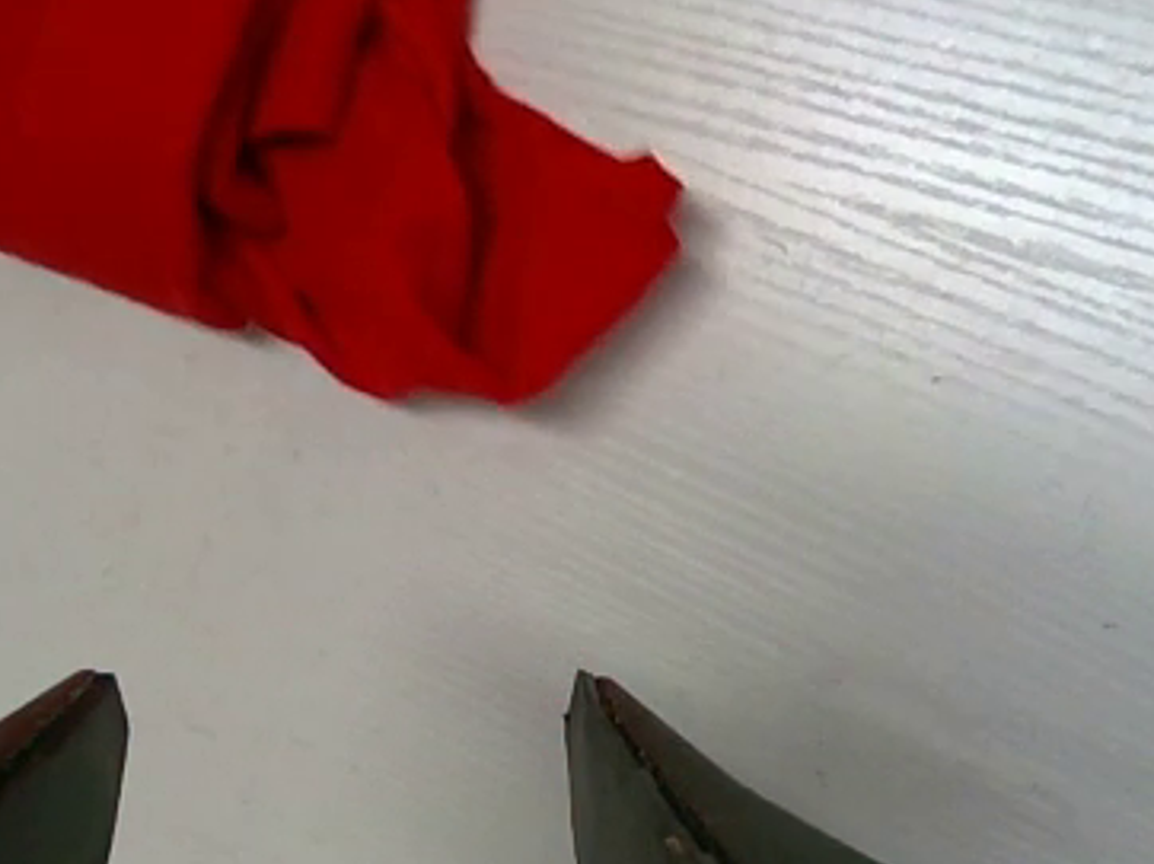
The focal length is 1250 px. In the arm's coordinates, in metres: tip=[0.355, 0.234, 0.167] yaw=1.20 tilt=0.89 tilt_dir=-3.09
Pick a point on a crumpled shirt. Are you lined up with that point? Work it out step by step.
Crumpled shirt: at (237, 65)
Spot straight below the gripper: (671, 578)
Offset right in the picture ≈ -0.084 m
Offset up in the picture ≈ 0.111 m
Picture right, in the arm's axes = (cos(yaw), sin(yaw)) = (cos(1.20), sin(1.20)) = (0.362, 0.932)
Picture up, in the arm's axes = (-sin(yaw), cos(yaw)) = (-0.932, 0.362)
Move = offset right × picture right + offset up × picture up = -0.084 × (0.362, 0.932) + 0.111 × (-0.932, 0.362) = (-0.134, -0.038) m
New position = tip + move = (0.355, 0.234) + (-0.134, -0.038) = (0.221, 0.196) m
Distance to move = √((-0.134)² + (-0.038)²) = 0.139 m
Lined up (within 0.02 m)? 0.139 ≥ 0.02, so no
